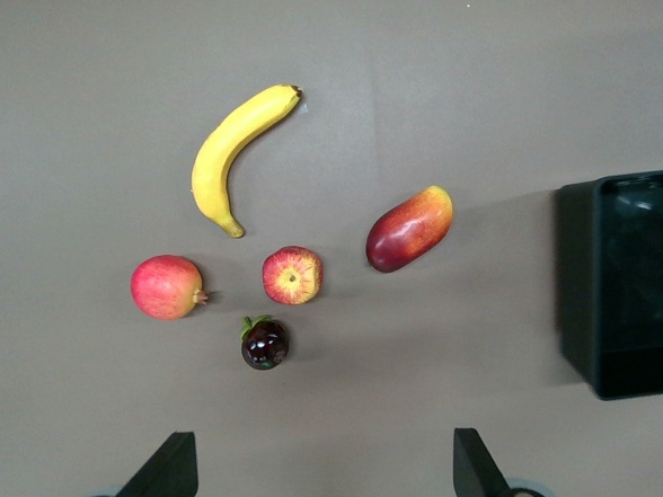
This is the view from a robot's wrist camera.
remaining stroke from the jaw tips to the banana:
34.1 cm
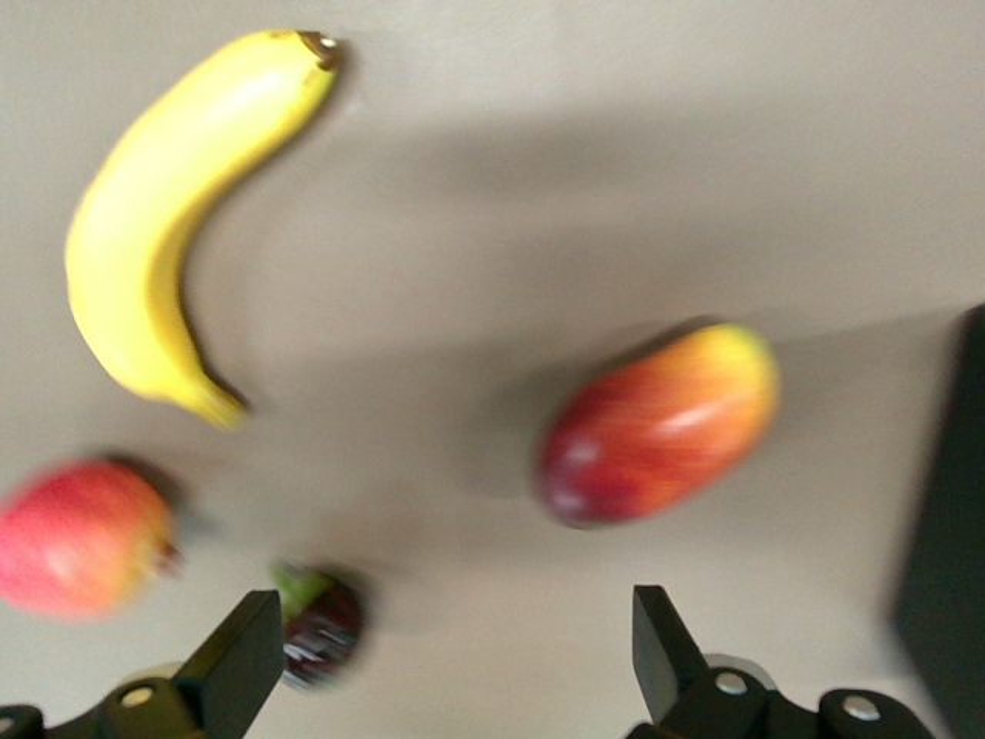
remaining stroke from the jaw tips to the banana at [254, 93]:
6.1 cm
